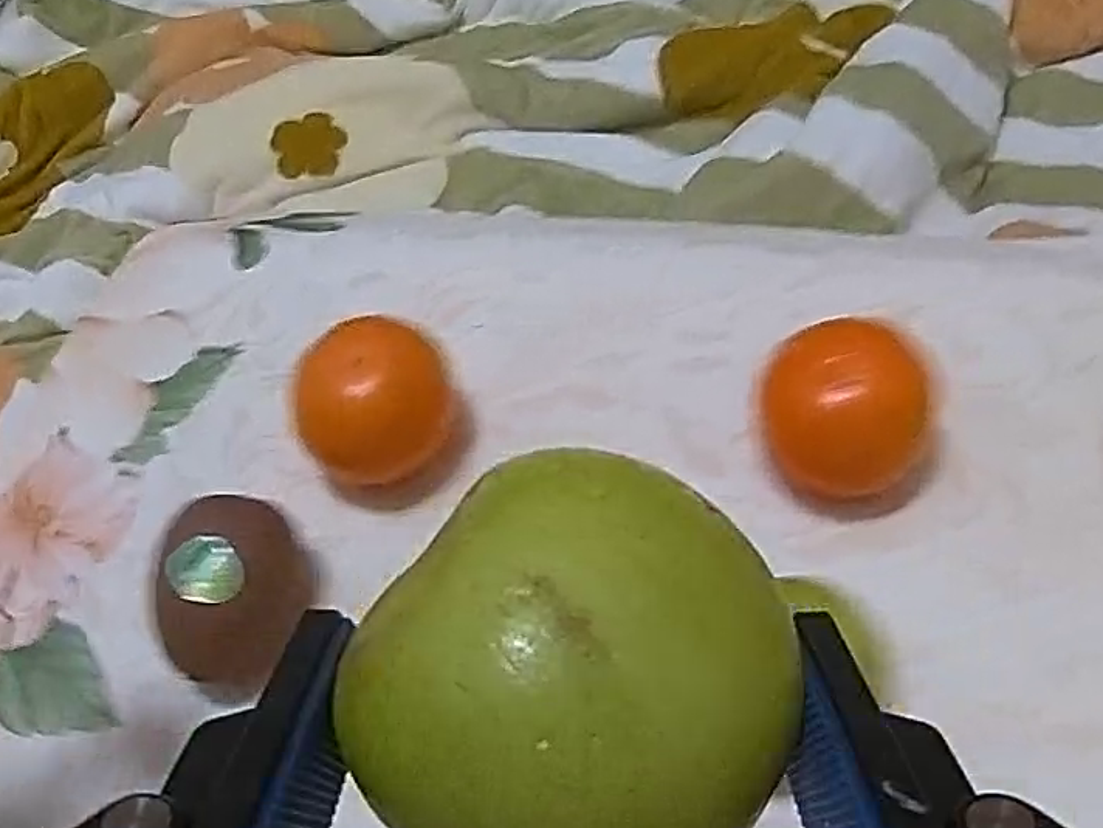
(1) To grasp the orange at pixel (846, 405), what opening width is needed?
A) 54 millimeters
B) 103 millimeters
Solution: A
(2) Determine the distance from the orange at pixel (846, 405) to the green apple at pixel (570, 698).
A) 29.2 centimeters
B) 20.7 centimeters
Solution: B
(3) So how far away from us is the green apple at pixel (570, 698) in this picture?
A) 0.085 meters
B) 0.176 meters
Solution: A
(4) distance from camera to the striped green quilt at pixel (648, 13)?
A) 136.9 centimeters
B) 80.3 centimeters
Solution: B
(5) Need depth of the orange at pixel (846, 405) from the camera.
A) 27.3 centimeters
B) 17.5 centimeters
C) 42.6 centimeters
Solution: A
